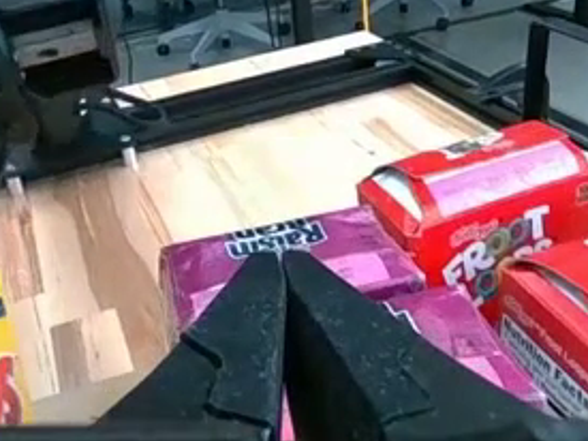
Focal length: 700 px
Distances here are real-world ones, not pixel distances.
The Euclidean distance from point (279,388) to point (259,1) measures 367.1 centimetres.
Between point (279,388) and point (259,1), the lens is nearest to point (279,388).
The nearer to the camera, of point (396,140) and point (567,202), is point (567,202).
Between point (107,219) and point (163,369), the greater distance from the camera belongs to point (107,219).
